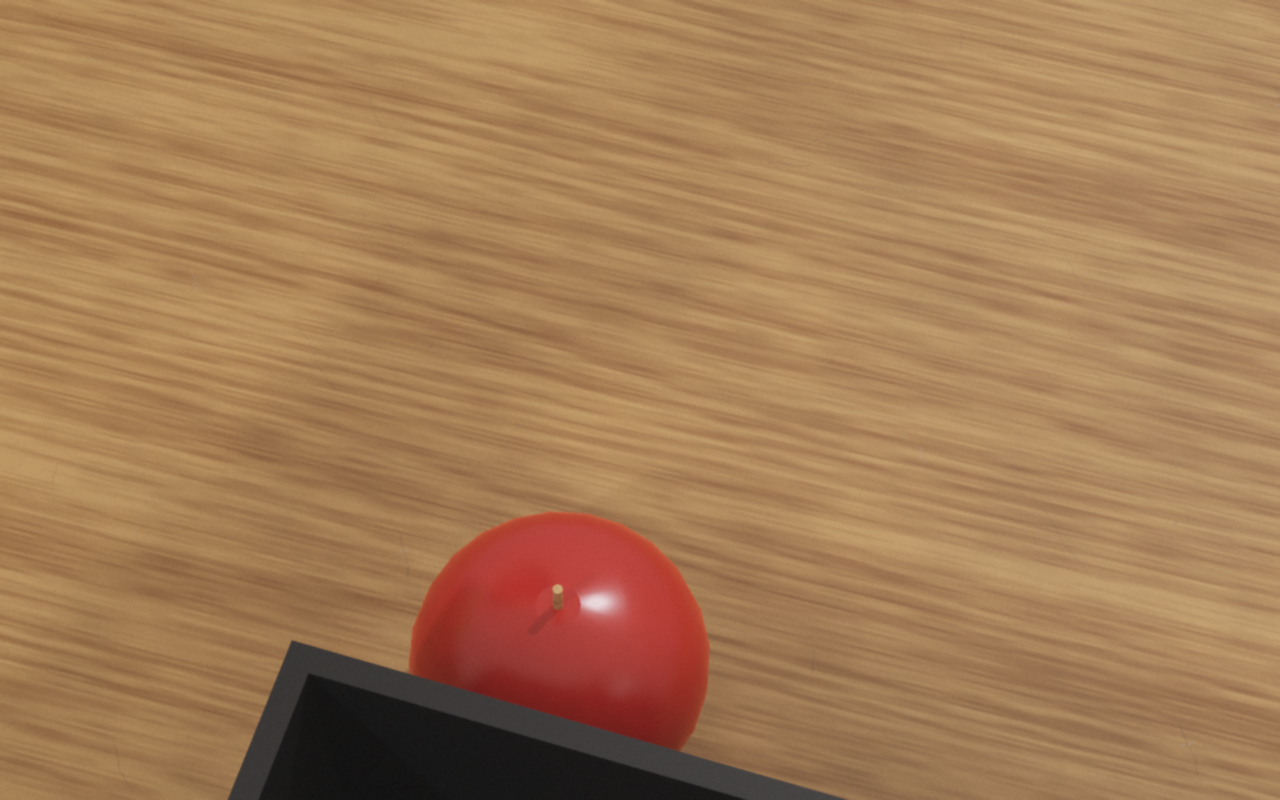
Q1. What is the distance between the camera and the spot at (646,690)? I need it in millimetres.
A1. 575 mm.

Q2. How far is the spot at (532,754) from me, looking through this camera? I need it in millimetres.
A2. 518 mm.

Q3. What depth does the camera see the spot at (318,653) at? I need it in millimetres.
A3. 518 mm.

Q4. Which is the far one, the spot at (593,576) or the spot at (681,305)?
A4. The spot at (681,305).

